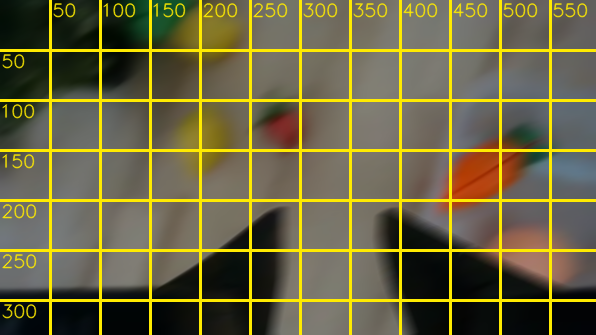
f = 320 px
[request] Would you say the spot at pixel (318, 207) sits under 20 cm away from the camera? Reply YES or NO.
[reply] NO.
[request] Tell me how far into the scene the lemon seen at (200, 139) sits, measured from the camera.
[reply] 27.1 cm.
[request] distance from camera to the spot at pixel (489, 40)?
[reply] 27.4 cm.
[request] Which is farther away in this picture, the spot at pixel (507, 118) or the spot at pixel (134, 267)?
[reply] The spot at pixel (134, 267).
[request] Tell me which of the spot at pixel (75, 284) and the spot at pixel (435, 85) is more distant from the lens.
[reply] The spot at pixel (75, 284).
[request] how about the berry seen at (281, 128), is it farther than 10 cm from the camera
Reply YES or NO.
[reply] YES.
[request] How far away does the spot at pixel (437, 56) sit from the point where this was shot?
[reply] 27.9 cm.
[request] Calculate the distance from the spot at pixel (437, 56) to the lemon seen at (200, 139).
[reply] 21.7 cm.
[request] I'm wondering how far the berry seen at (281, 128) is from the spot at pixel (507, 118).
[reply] 19.6 cm.
